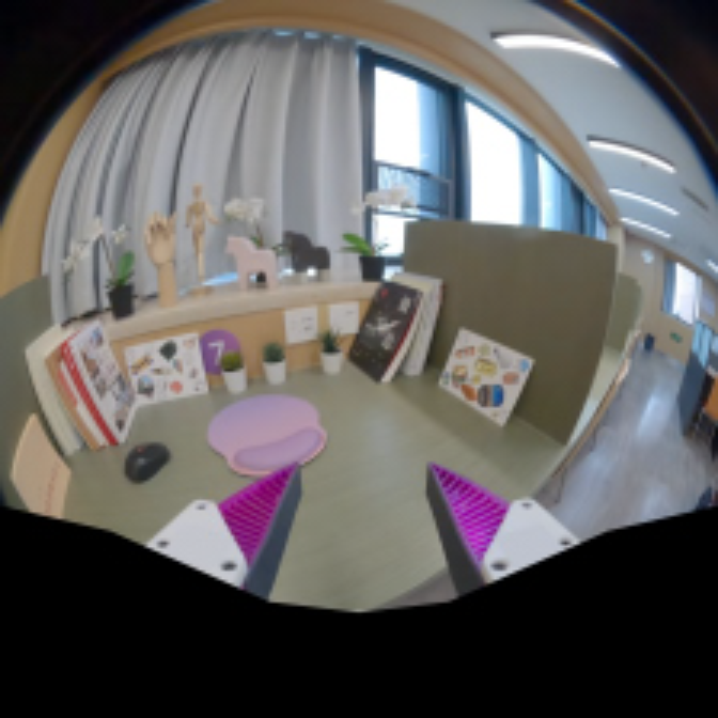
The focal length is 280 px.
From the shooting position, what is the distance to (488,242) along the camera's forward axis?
1.705 ft

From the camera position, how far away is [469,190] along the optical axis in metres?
1.379

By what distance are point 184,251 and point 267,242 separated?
30.6 centimetres

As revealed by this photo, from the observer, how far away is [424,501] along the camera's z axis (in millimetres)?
361

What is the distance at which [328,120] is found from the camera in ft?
2.696

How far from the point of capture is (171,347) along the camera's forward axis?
560 millimetres

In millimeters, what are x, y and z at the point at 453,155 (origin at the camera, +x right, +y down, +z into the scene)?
(577, -1244, 1311)

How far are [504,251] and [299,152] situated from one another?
87.8 cm

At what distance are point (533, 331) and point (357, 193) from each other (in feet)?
2.890

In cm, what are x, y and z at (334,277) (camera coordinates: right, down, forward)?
(-7.9, -26.0, 87.7)

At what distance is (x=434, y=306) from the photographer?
0.667 meters

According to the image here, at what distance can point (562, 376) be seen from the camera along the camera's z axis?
0.428 metres

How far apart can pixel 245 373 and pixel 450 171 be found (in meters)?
1.592

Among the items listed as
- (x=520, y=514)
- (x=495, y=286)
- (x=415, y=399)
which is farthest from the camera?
(x=415, y=399)

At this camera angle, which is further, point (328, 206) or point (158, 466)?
point (328, 206)

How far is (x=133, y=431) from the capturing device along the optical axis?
0.447 m

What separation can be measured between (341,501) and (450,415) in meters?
0.305

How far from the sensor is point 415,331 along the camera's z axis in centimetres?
68.8

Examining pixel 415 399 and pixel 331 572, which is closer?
pixel 331 572

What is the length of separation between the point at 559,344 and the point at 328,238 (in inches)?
35.64

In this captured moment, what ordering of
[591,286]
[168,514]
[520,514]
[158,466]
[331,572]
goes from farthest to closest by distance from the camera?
[158,466] > [591,286] > [168,514] > [331,572] > [520,514]

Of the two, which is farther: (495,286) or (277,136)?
(277,136)

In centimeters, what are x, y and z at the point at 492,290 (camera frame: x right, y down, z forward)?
(28.5, -14.6, 54.6)
